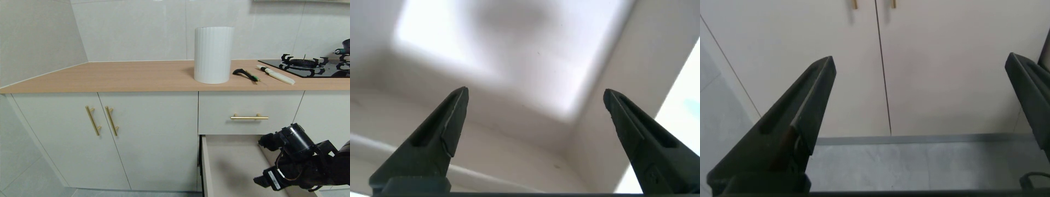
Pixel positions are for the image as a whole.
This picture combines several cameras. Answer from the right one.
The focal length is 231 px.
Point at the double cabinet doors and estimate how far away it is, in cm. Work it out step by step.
Location: (962, 35)
Opposite edges: (715, 39), (1043, 39)
Span in the image = 1043 − 715 = 328 px
Real span ≈ 78.4 cm
Depth = focal length × real span / span in the image = 231 × 78.4 / 328 = 55.2 cm
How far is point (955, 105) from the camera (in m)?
0.677
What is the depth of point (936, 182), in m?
0.738
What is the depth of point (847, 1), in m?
0.488
